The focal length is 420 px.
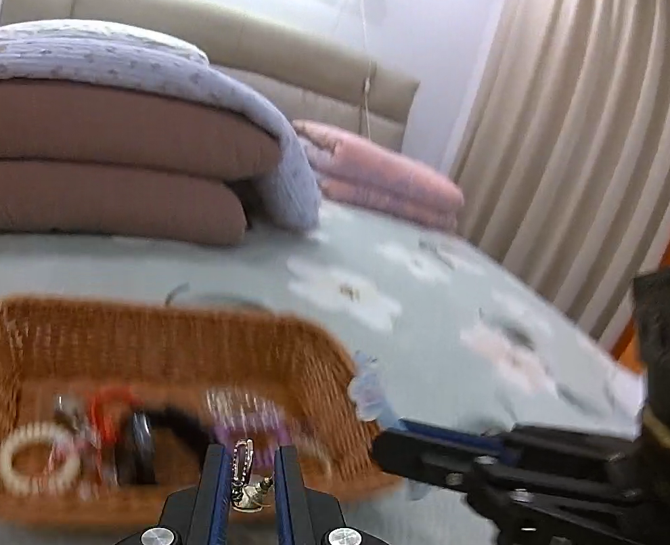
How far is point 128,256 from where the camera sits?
1.639 feet

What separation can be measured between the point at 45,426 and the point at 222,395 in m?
0.136

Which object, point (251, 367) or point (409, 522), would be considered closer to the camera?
point (409, 522)

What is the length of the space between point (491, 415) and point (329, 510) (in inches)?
17.61

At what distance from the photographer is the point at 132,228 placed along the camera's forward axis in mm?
545

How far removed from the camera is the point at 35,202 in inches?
17.37

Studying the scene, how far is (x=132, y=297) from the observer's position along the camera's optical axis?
416 mm

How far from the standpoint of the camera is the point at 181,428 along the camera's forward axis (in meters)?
0.225

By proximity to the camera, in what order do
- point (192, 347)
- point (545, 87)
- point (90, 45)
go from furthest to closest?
1. point (545, 87)
2. point (90, 45)
3. point (192, 347)

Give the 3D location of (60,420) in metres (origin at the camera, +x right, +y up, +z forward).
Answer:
(-0.172, -0.089, 0.210)

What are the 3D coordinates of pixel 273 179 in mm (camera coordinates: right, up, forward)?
(-101, 161, 703)

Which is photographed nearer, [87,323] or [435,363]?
[87,323]

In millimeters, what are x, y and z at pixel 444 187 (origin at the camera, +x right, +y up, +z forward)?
(411, 324, 1507)

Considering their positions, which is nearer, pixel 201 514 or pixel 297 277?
pixel 201 514

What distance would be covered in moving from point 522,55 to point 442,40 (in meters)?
0.448

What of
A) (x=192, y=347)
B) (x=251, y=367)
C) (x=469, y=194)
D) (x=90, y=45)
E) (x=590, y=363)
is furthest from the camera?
(x=469, y=194)

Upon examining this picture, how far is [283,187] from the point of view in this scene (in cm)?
72.1

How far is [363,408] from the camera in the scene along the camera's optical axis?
175mm

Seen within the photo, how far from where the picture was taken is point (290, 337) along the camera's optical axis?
1.185 feet

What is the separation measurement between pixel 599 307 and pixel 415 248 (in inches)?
40.77

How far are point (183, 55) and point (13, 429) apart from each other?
1077mm

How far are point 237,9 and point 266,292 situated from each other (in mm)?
1471

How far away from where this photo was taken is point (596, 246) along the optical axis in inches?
62.13
